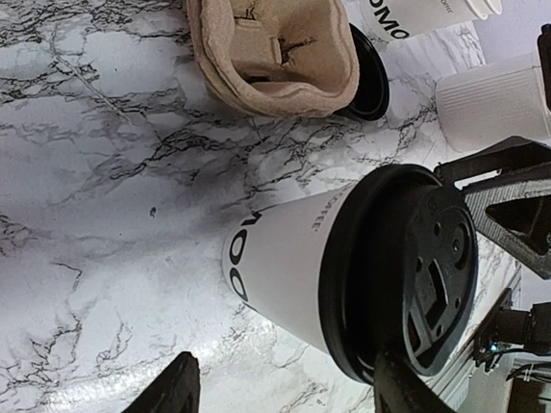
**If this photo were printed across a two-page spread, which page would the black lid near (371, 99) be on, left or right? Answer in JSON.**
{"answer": "right"}

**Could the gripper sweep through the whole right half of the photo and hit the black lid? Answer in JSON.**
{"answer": "yes"}

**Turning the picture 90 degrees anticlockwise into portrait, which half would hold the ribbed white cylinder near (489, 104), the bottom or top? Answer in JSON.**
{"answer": "top"}

